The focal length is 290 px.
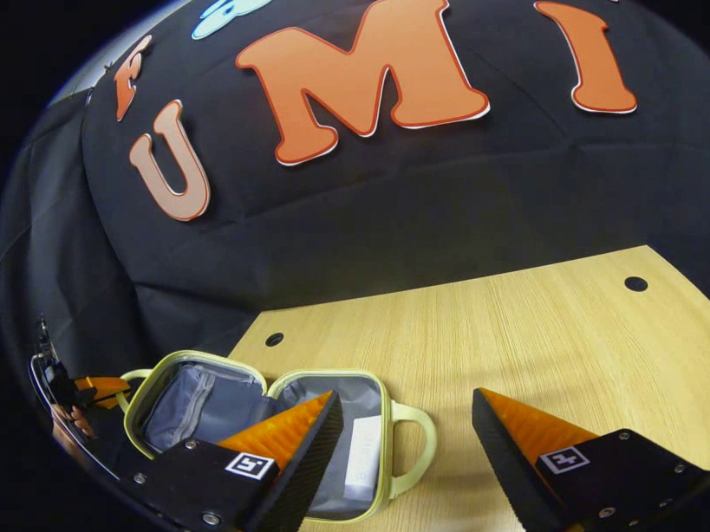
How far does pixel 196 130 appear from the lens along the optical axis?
43.7 cm

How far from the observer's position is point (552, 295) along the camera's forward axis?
0.439m

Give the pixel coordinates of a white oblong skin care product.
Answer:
(362, 463)

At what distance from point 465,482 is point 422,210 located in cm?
48.3

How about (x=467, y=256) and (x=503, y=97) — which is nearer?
(x=503, y=97)

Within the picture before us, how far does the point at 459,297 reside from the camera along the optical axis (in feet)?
1.820

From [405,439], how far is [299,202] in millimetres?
479

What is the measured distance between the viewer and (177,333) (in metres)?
0.805

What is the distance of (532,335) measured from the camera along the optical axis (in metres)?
0.384

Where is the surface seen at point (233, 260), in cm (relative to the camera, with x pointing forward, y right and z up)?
(64.6, -30.1, 1.7)

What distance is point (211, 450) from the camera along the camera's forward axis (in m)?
0.070

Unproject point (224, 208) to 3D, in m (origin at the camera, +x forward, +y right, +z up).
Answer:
(0.550, -0.285, 0.141)

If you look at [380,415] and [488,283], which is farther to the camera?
[488,283]

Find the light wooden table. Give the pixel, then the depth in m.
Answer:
(536, 346), 0.362 m

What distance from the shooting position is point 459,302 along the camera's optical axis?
0.538 metres

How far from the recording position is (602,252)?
0.439 m

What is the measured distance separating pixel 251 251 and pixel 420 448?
1.813 ft

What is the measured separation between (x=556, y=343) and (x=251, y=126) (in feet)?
2.187

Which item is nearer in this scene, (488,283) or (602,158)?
(602,158)
